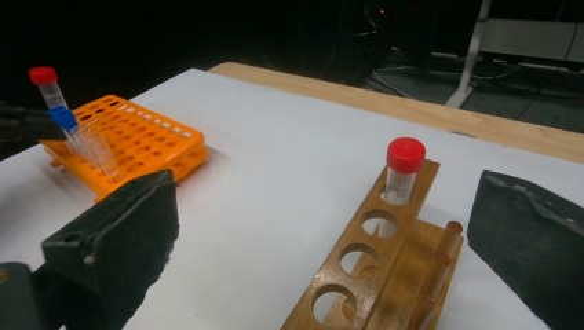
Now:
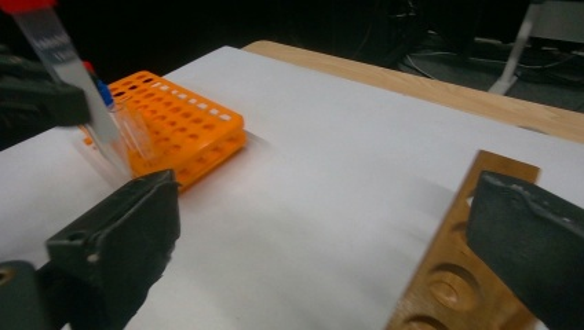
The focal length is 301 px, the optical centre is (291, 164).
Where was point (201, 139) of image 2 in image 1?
[164, 156]
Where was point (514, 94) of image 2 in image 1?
[471, 103]
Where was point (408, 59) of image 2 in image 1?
[374, 74]
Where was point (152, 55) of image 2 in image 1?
[122, 79]
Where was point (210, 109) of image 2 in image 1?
[172, 128]
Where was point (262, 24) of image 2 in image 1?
[232, 45]
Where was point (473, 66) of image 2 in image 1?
[433, 79]
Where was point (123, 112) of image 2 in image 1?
[87, 133]
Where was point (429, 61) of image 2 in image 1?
[393, 75]
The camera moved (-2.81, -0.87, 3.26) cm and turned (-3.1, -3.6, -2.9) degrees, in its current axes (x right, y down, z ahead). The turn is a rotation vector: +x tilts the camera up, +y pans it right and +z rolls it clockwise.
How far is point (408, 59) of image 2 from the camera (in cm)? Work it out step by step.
Match in image 1: (374, 74)
Lens distortion: small
Corrected for the turn = (374, 74) rotated by (3.1, 3.6, 2.9) degrees = (402, 59)
Disparity in x = 402 − 408 = -6 px, too small to triangulate
Depth by eye ≈ 183.0 cm
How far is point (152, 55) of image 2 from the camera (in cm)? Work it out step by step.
Match in image 1: (122, 79)
Lens distortion: small
Corrected for the turn = (122, 79) rotated by (3.1, 3.6, 2.9) degrees = (148, 56)
Disparity in x = 148 − 152 = -4 px, too small to triangulate
Depth by eye ≈ 107.5 cm
